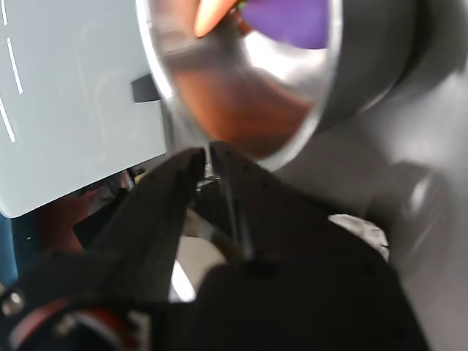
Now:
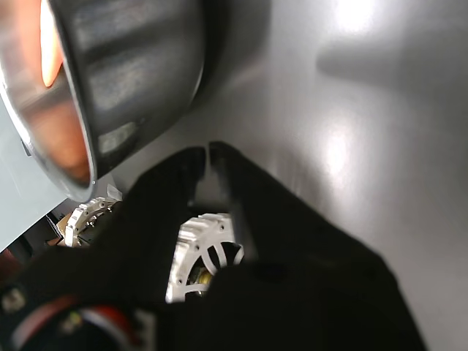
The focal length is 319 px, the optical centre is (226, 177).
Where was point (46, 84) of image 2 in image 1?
[198, 33]
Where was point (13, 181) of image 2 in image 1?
[107, 125]
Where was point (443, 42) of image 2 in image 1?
out of view
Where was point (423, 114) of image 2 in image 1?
out of view
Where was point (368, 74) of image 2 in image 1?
out of view
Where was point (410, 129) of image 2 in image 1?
out of view
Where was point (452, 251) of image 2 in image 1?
out of view
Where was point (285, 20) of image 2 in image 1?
out of view
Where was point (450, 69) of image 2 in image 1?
out of view
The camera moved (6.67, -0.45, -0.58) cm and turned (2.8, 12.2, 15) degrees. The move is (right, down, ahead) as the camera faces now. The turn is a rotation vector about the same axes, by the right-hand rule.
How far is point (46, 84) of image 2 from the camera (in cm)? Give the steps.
Same point in image 1: (198, 33)
Lens distortion: too large to triangulate
Estimated depth ≈ 25.3 cm
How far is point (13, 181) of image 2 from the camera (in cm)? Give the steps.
Same point in image 1: (107, 125)
Lens distortion: too large to triangulate
Estimated depth ≈ 46.3 cm
